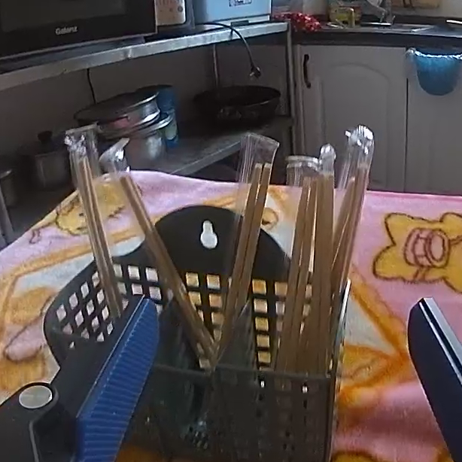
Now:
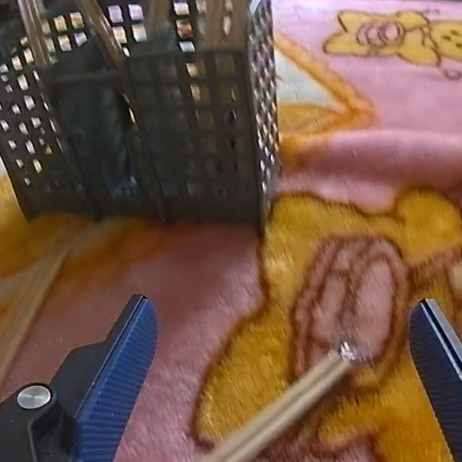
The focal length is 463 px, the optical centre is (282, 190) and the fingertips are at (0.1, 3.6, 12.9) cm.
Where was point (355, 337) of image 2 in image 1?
out of view
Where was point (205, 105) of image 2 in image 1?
[282, 393]
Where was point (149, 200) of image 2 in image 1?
[221, 456]
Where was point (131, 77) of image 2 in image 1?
[218, 379]
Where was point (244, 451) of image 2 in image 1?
out of view
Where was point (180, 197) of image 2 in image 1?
[251, 460]
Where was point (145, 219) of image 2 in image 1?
out of view
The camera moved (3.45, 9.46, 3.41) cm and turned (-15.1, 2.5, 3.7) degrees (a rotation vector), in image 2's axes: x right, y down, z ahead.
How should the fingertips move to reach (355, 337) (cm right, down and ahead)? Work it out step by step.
Match in image 1: out of view, so can't triangulate
Depth by eye ≈ 19.6 cm
Right of the camera ≈ 3.2 cm
Down from the camera ≈ 6.5 cm
Offset = (right, down, depth) - fingertips = (3.2, 6.5, 19.6) - (0.1, 3.6, 12.9) = (3.1, 2.9, 6.7) cm
Would closing now pinch that exact spot? no
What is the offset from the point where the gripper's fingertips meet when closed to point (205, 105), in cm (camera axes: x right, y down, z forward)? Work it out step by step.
Match in image 1: (282, 393)
Lens distortion: too large to triangulate
Depth by eye ≈ 21.5 cm
Right of the camera = (x - centre x) * depth / focal length = (205 - 282) * 21.5 / 463 = -3.6 cm
Down from the camera = (y - centre y) * depth / focal length = (105 - 190) * 21.5 / 463 = -3.9 cm
Offset = (right, down, depth) - fingertips = (-3.6, -3.9, 21.5) - (0.1, 3.6, 12.9) = (-3.7, -7.5, 8.6) cm
Would closing now pinch that exact spot? no
